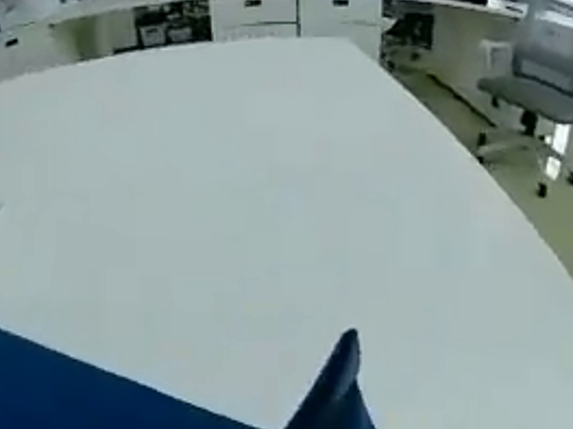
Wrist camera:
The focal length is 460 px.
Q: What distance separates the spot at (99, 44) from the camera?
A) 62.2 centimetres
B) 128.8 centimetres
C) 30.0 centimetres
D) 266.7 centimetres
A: D
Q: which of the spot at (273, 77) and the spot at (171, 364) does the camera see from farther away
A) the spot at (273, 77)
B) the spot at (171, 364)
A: A
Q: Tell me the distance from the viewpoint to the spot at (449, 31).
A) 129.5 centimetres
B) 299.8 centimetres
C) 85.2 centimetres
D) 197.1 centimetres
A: B
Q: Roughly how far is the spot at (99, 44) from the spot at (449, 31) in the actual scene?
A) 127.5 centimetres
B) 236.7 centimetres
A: B
